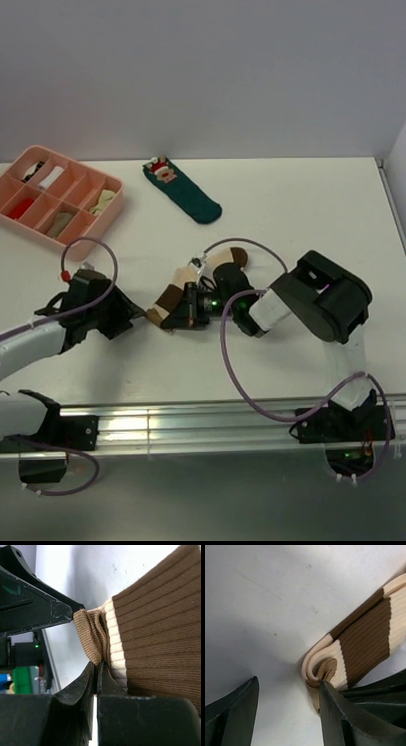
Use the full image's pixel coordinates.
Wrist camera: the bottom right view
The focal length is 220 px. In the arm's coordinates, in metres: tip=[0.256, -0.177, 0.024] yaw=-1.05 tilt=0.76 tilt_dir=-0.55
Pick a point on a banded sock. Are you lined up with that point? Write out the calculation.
Banded sock: pixel (367, 631)
Spot straight below the gripper: (274, 672)
Offset right in the image ≈ 0.092 m
Offset up in the image ≈ 0.012 m
Image right, in the arm's axes = (cos(yaw), sin(yaw)) = (cos(-1.05), sin(-1.05)) = (0.498, -0.867)
Image up, in the arm's axes = (-sin(yaw), cos(yaw)) = (0.867, 0.498)
Move = offset right × image right + offset up × image up = 0.092 × (0.498, -0.867) + 0.012 × (0.867, 0.498) = (0.056, -0.074) m
Target = tip + move = (0.256, -0.177) + (0.056, -0.074) = (0.312, -0.251) m
Length of the move = √(0.056² + (-0.074)²) = 0.093 m
Lined up (within 0.02 m)? 0.093 ≥ 0.02, so no
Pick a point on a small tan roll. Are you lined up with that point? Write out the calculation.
Small tan roll: pixel (323, 672)
Spot straight below the gripper: (274, 672)
Offset right in the image ≈ 0.040 m
Offset up in the image ≈ -0.010 m
Image right, in the arm's axes = (cos(yaw), sin(yaw)) = (cos(-1.05), sin(-1.05)) = (0.498, -0.867)
Image up, in the arm's axes = (-sin(yaw), cos(yaw)) = (0.867, 0.498)
Move = offset right × image right + offset up × image up = 0.040 × (0.498, -0.867) + (-0.010) × (0.867, 0.498) = (0.011, -0.040) m
Target = tip + move = (0.256, -0.177) + (0.011, -0.040) = (0.267, -0.217) m
Length of the move = √(0.011² + (-0.040)²) = 0.041 m
Lined up (within 0.02 m)? 0.041 ≥ 0.02, so no
